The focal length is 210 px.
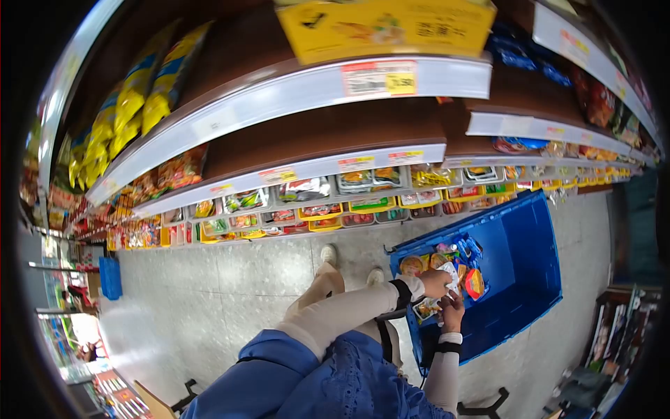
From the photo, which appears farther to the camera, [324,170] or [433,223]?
[433,223]

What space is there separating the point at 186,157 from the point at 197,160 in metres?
0.028

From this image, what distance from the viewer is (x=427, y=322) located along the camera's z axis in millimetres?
710

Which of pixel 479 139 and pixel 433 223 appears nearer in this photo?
pixel 479 139

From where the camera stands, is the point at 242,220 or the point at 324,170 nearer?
the point at 324,170

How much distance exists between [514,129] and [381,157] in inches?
9.82

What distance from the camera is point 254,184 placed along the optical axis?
1.311ft

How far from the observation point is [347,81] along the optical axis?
17.3 centimetres

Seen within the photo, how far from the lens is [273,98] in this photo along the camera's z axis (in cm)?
18.2

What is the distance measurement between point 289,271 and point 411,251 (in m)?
0.981

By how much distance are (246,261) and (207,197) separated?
1.060 meters

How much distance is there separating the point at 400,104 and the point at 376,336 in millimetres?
502

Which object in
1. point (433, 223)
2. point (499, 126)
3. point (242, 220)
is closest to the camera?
point (499, 126)

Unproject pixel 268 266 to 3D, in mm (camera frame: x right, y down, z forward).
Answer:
(-509, 331, 1333)

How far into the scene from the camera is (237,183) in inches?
15.54

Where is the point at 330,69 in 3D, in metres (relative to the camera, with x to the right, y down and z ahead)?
(-0.013, -0.135, 0.163)

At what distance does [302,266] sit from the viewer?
51.23 inches

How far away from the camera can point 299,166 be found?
0.376 m

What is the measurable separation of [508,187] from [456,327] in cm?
63.1

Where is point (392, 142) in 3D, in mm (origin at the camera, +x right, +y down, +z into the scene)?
(82, -127, 346)

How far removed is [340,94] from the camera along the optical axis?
0.183 m

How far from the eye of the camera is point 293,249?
4.372 feet

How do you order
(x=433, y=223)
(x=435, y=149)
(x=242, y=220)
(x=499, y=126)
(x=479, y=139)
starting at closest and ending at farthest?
(x=499, y=126) < (x=435, y=149) < (x=479, y=139) < (x=242, y=220) < (x=433, y=223)
